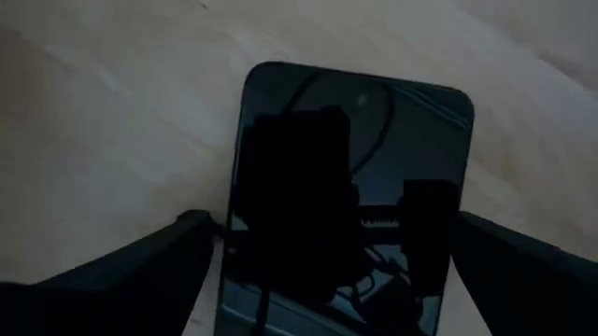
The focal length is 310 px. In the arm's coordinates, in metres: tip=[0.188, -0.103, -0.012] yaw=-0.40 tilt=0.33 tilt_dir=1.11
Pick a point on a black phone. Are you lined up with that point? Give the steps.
Black phone: pixel (350, 149)
Spot straight below the gripper: (329, 221)
Offset right in the image ≈ 0.006 m
Offset up in the image ≈ 0.025 m
Image right, in the arm's axes = (cos(yaw), sin(yaw)) = (cos(-0.40), sin(-0.40)) = (0.921, -0.389)
Image up, in the arm's axes = (-sin(yaw), cos(yaw)) = (0.389, 0.921)
Move = offset right × image right + offset up × image up = 0.006 × (0.921, -0.389) + 0.025 × (0.389, 0.921) = (0.015, 0.021) m
Target = tip + move = (0.188, -0.103) + (0.015, 0.021) = (0.203, -0.082) m
Distance to move = √(0.015² + 0.021²) = 0.026 m
Lined up (within 0.02 m)? 0.026 ≥ 0.02, so no
